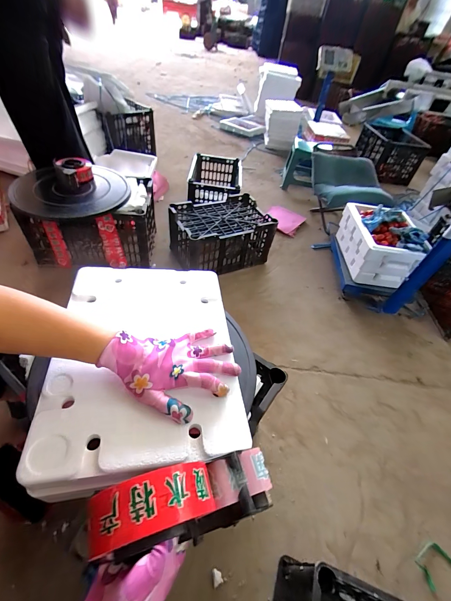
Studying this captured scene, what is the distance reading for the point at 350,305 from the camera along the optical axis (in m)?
1.18

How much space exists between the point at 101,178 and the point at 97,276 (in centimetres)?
78.3

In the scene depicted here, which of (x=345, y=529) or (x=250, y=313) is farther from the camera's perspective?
(x=250, y=313)

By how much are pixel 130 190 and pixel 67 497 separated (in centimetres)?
99.0

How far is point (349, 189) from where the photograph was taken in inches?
53.14

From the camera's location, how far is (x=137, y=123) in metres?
1.87

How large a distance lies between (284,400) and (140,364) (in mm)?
603

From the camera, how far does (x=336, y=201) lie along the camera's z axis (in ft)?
4.56

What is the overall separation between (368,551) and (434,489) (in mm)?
246

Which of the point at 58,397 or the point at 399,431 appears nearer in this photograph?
the point at 58,397

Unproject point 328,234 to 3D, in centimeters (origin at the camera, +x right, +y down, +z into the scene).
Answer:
(60.0, -38.6, 157.8)

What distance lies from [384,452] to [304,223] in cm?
121.6

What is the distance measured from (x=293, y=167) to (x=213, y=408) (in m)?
1.99

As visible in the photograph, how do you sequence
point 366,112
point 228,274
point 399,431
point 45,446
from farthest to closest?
point 366,112
point 228,274
point 399,431
point 45,446

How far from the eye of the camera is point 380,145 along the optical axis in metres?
2.23

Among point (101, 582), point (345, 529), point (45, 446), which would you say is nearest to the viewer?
point (101, 582)

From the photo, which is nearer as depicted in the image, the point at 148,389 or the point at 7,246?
the point at 148,389

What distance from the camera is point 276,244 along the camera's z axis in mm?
1366

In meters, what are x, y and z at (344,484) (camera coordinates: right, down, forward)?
(0.304, 0.472, 0.689)

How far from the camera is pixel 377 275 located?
1.09 m

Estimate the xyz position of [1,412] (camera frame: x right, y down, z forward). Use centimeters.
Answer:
(-56.4, 28.4, 67.5)

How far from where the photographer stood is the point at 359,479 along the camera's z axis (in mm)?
699

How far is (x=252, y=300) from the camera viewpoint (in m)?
1.12
